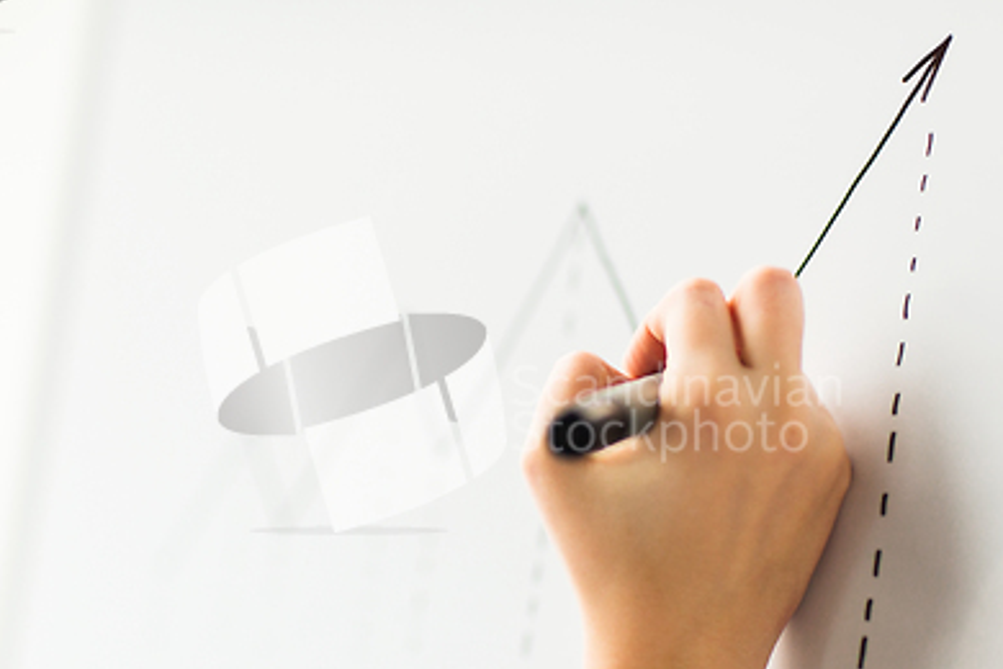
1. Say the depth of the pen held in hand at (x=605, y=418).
26.9 centimeters
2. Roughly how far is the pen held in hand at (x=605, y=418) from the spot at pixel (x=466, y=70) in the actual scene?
17.4 centimeters
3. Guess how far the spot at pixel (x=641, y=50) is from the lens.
34.8 centimeters
